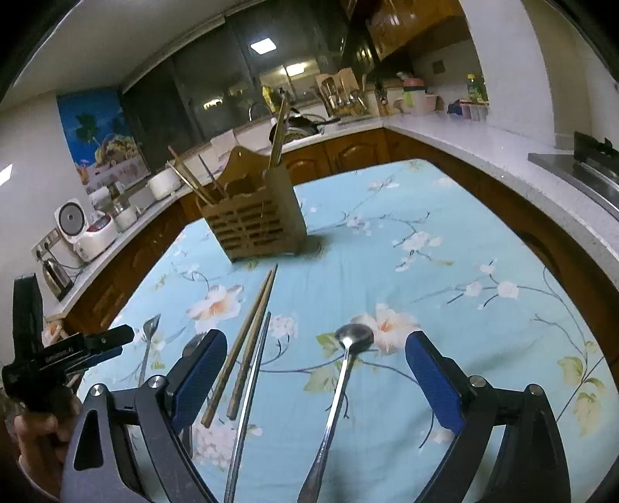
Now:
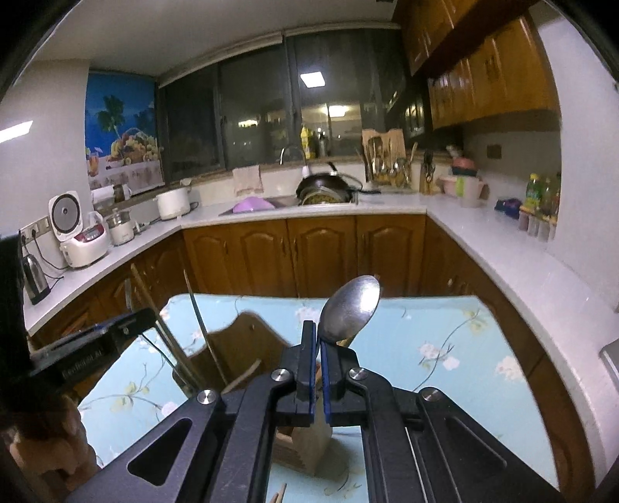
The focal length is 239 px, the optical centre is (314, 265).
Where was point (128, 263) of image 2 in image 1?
[138, 236]
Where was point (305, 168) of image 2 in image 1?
[272, 119]
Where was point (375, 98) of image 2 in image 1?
[321, 47]
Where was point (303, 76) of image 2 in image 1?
[253, 46]
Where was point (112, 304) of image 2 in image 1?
[132, 273]
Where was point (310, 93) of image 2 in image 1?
[263, 59]
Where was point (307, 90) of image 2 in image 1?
[260, 57]
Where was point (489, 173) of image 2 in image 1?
[440, 87]
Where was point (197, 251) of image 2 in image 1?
[196, 214]
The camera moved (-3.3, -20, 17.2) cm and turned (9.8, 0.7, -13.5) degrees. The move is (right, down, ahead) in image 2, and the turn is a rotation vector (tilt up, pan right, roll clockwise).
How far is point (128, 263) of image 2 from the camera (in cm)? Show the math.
Match in image 1: (138, 236)
Lens distortion: too large to triangulate
Estimated depth ≈ 91.9 cm
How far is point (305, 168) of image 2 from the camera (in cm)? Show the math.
Match in image 1: (272, 119)
Lens distortion: too large to triangulate
Estimated depth ≈ 146.6 cm
